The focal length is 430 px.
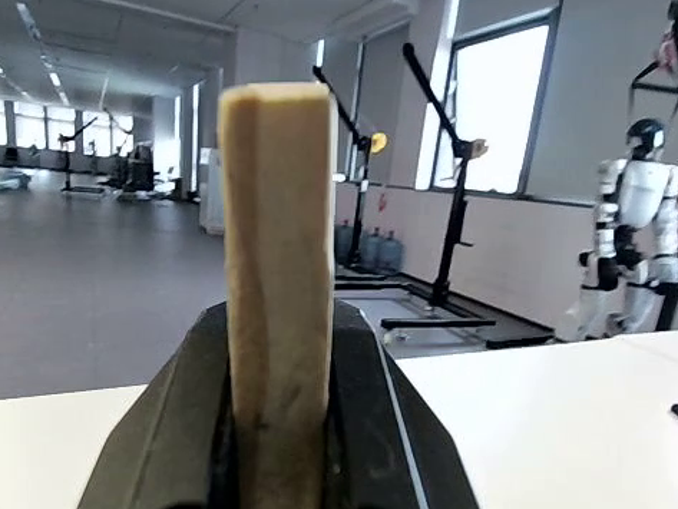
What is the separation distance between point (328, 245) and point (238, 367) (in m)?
0.02

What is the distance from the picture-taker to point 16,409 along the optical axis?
1.263 feet

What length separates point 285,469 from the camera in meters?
0.06

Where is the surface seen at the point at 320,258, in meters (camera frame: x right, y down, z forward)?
(-0.003, 0.001, 0.058)

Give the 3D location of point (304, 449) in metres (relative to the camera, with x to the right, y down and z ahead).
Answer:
(-0.005, 0.028, 0.062)

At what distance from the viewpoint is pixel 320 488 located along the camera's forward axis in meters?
0.06

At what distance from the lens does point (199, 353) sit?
0.222ft

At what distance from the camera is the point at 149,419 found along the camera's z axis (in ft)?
0.19

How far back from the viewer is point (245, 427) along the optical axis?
6.0cm

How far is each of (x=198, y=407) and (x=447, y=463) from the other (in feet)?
0.11

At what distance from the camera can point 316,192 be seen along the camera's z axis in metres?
0.06

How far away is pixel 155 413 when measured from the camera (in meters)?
0.06
